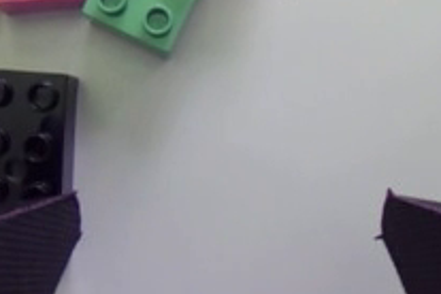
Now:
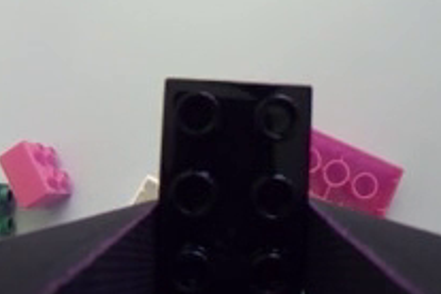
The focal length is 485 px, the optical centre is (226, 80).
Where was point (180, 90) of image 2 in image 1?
moved
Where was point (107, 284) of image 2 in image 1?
on the gripper
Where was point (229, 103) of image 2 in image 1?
moved
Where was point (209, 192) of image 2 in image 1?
moved
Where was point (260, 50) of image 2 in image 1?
out of view
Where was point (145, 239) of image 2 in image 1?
on the gripper
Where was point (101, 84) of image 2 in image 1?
out of view
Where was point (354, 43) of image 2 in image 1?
out of view
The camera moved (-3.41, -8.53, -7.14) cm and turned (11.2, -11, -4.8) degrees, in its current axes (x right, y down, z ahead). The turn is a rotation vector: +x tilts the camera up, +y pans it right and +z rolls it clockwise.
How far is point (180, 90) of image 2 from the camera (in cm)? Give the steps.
In image 1: it moved, so can't triangulate
Depth by eye ~ 10.3 cm
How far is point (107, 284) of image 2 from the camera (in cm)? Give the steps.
In image 1: it moves with the camera, so can't triangulate
Depth by eye ~ 6.5 cm
